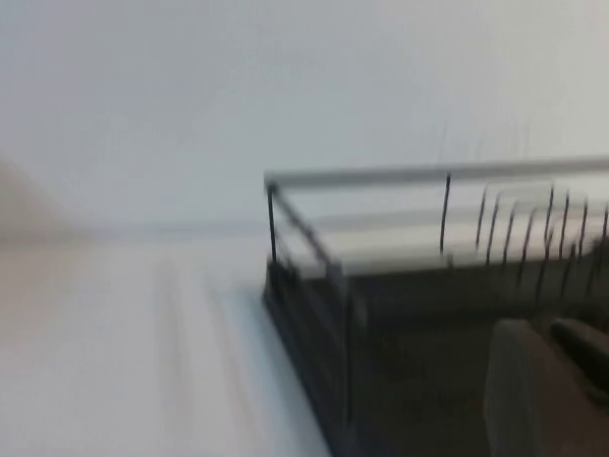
Question: How far is the spot at pixel x=195, y=148 from me, looking through this camera?
Answer: Roughly 72.8 cm from the viewpoint.

Question: Give me the range from the camera to the spot at pixel x=191, y=21.
Answer: About 67.8 cm.

Question: Camera distance of the spot at pixel x=502, y=299?
Answer: I'd say 58.5 cm.

Question: Range to the spot at pixel x=326, y=203?
Answer: Its depth is about 80.1 cm.

